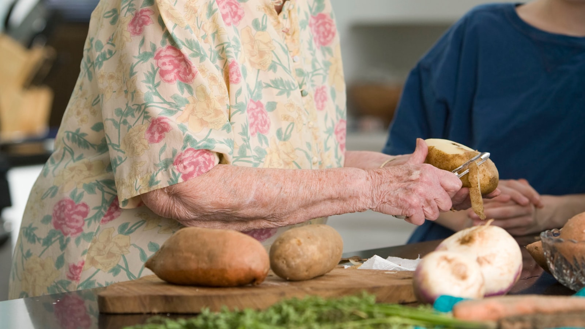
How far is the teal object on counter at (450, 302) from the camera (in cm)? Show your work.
Opposite edges: (433, 307), (466, 298)
Physical span ≈ 3.2 cm
Span in the image = √((466 − 433)² + (307 − 298)²) = 34 px
Focal length ≈ 1600 px
Depth = focal length × physical span ÷ span in the image = 1600 × 3.2 ÷ 34 = 150.6 cm
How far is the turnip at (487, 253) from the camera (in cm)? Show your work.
Opposite edges: (453, 234), (511, 288)
Physical span ≈ 7.7 cm
Span in the image = √((511 − 453)² + (288 − 234)²) = 79 px
Depth = focal length × physical span ÷ span in the image = 1600 × 7.7 ÷ 79 = 155.9 cm
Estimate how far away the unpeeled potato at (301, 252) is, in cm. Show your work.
Opposite edges: (269, 252), (342, 252)
Physical span ≈ 7.3 cm
Span in the image = 342 − 269 = 73 px
Depth = focal length × physical span ÷ span in the image = 1600 × 7.3 ÷ 73 = 160.0 cm
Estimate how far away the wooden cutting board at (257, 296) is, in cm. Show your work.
Opposite edges: (97, 298), (411, 284)
Physical span ≈ 30.7 cm
Span in the image = √((411 − 97)² + (298 − 284)²) = 314 px
Depth = focal length × physical span ÷ span in the image = 1600 × 30.7 ÷ 314 = 156.4 cm
